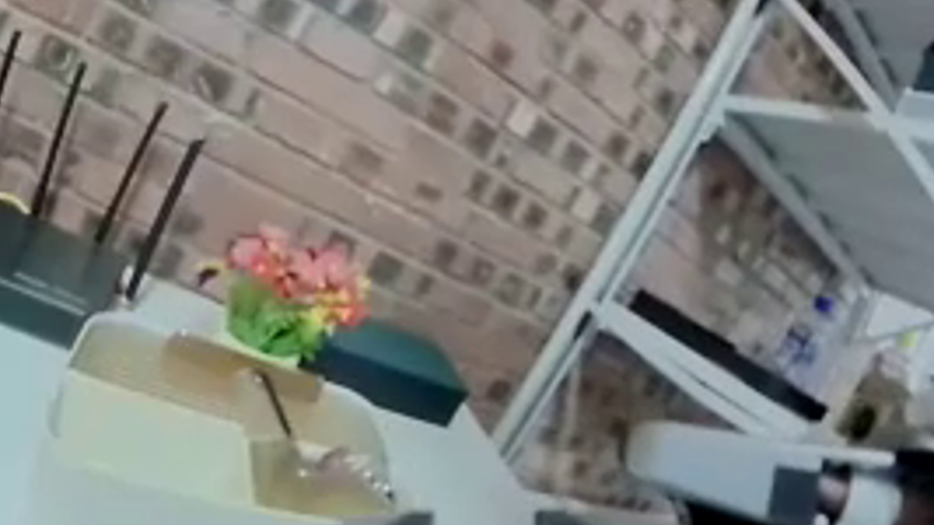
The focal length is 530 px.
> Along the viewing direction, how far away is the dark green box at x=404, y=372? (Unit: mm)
673mm
